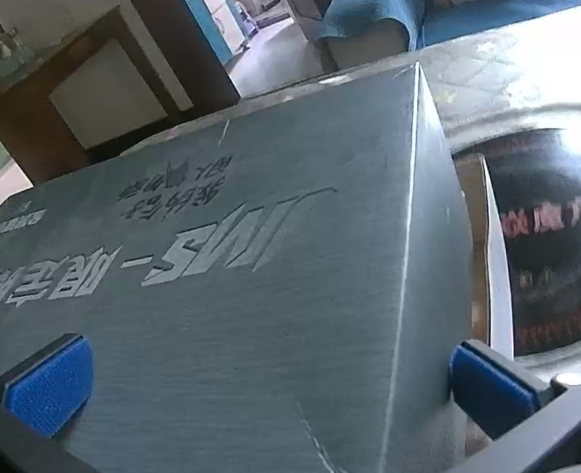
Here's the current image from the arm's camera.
- Nearer to camera: the point at column 30, row 135, or the point at column 140, row 361?
- The point at column 140, row 361
- 2 inches — is the point at column 509, row 462 closer than that to the camera? Answer yes or no.
- No
- Is the point at column 62, row 16 more in the foreground than the point at column 154, row 442? Answer yes or no.
- No
- Farther one, the point at column 114, row 94 or the point at column 257, row 235?
- The point at column 114, row 94
